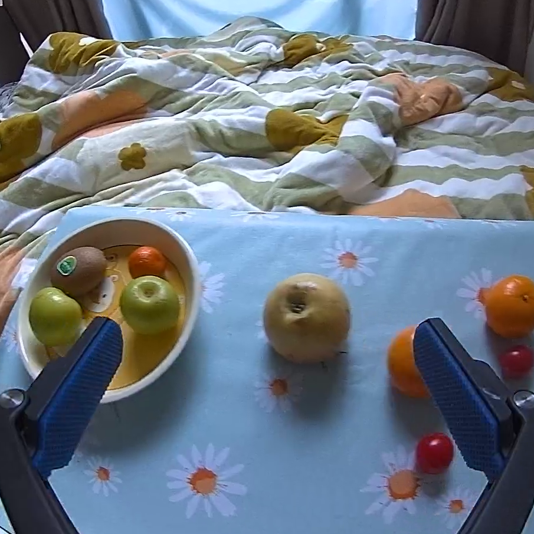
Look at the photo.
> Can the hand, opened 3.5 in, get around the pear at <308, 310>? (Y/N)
Y
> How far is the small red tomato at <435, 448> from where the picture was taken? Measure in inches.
8.0 in, roughly.
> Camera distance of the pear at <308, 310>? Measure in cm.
It's 25.6 cm away.
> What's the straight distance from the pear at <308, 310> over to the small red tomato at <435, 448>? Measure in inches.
I get 5.7 in.
